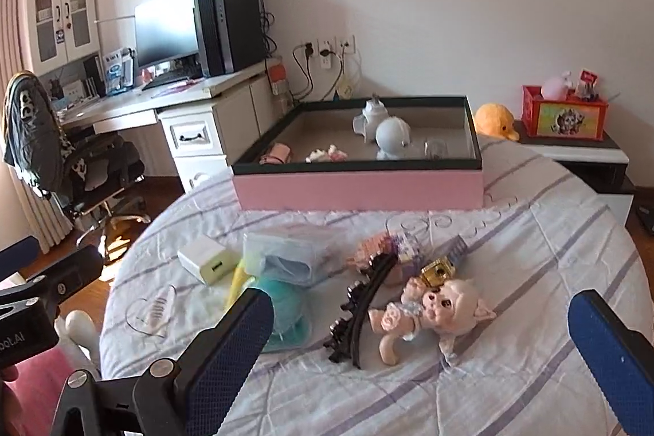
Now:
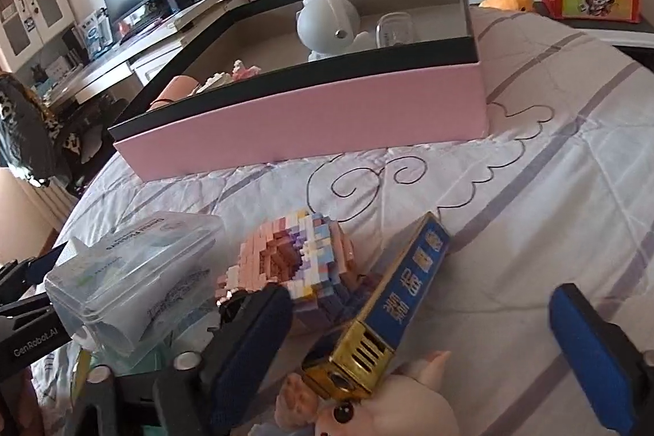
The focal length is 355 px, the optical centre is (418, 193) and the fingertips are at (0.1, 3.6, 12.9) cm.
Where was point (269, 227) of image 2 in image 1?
[379, 234]
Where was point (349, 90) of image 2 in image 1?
[409, 177]
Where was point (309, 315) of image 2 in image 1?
[408, 268]
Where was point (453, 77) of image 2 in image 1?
[468, 177]
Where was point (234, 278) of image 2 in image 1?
[362, 255]
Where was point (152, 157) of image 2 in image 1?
[261, 193]
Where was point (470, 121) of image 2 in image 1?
[474, 200]
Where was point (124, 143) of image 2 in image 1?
[243, 178]
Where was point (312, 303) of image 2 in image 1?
[410, 263]
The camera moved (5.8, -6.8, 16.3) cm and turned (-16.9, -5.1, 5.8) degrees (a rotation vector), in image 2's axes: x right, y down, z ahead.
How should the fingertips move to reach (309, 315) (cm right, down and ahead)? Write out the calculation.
Same point in image 1: (408, 268)
Lens distortion: small
Without the rotation = (408, 268) rotated by (16.9, 5.1, -5.8) degrees = (442, 161)
Shift in y = 161 − 315 = -154 px
Pixels from centre = 161 − 193 = -32 px
Depth = (focal length × move down − pixels from centre × move ahead) ÷ shift = (355 × (-6.8) − (-32) × 16.3) ÷ (-154) = (-2414 − (-521.6)) ÷ (-154) = -1892.4 ÷ (-154) = 12.3 cm
Right of the camera ≈ -4.1 cm
Down from the camera ≈ 4.6 cm
From the fingertips = (right, down, depth) − fingertips = (-4.1, 4.6, 12.3) − (0.1, 3.6, 12.9) = (-4.2, 1.0, -0.6) cm
Would closing now pinch that exact spot? maybe
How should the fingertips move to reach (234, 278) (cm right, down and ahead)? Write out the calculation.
Same point in image 1: (362, 255)
Lens distortion: too large to triangulate
Depth ≈ 13.2 cm
Right of the camera ≈ -7.7 cm
Down from the camera ≈ 3.6 cm
From the fingertips = (right, down, depth) − fingertips = (-7.7, 3.6, 13.2) − (0.1, 3.6, 12.9) = (-7.8, 0.0, 0.3) cm
Would closing now pinch that exact spot? no
